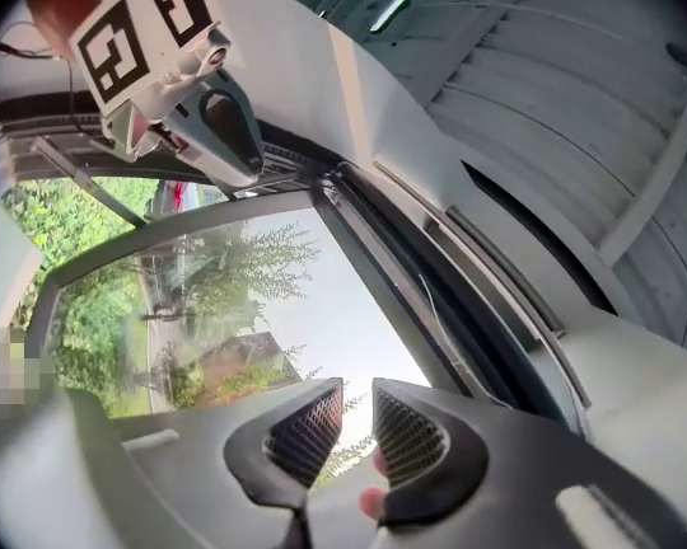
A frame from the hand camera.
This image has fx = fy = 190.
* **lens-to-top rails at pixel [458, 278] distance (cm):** 24.8
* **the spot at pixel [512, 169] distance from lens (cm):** 81.3
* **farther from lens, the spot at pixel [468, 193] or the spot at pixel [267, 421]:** spot at pixel [468, 193]
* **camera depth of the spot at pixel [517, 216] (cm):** 66.6
